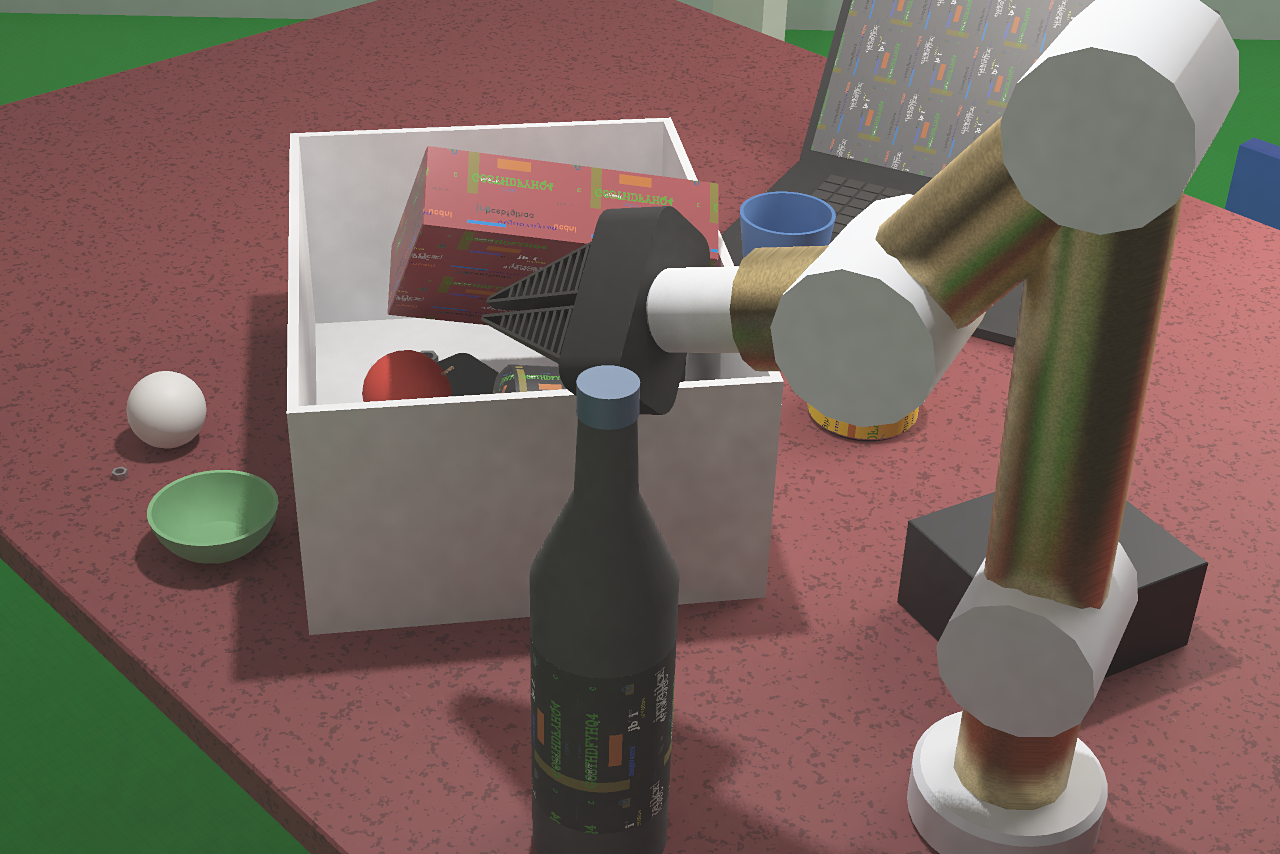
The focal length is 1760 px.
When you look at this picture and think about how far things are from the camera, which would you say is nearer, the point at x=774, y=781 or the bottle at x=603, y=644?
the bottle at x=603, y=644
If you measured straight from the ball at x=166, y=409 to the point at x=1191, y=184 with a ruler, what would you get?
293.1 cm
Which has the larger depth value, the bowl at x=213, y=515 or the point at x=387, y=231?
the point at x=387, y=231
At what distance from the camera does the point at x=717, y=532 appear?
113.4 cm
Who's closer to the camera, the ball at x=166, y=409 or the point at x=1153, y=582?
the point at x=1153, y=582
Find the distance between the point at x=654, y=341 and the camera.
92.8 cm
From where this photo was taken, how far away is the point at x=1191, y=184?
372.3 cm
